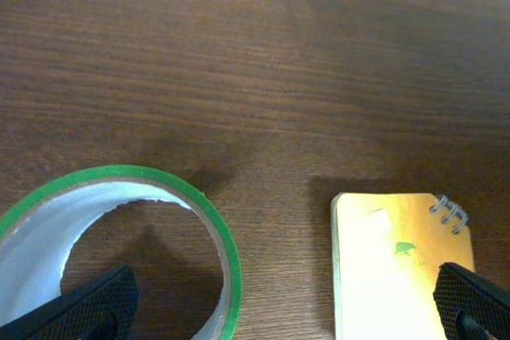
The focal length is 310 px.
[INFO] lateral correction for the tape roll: left
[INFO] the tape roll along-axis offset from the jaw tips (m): 0.021
